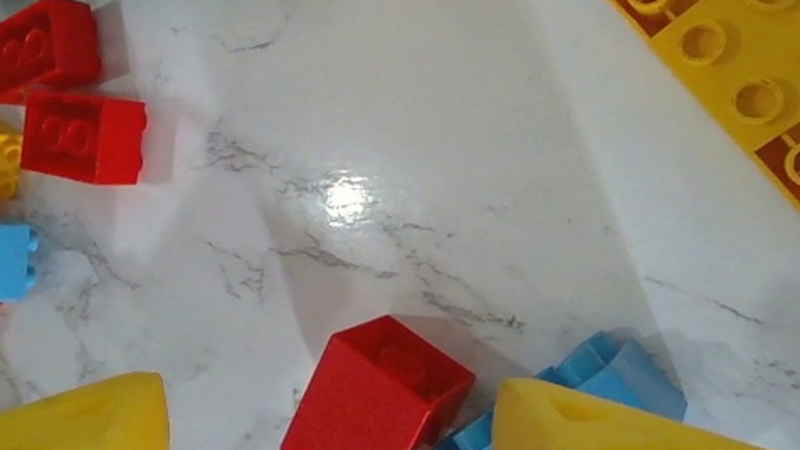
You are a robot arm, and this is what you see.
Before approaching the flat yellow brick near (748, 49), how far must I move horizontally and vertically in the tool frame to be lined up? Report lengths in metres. 0.085 metres right, then 0.035 metres up
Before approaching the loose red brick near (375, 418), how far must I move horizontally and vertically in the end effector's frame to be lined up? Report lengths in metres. 0.011 metres right, then 0.056 metres down
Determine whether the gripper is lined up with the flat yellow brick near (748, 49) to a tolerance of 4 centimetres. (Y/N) N
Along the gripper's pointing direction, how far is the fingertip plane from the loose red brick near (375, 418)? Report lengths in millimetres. 52 millimetres
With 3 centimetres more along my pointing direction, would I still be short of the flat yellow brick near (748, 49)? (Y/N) Y
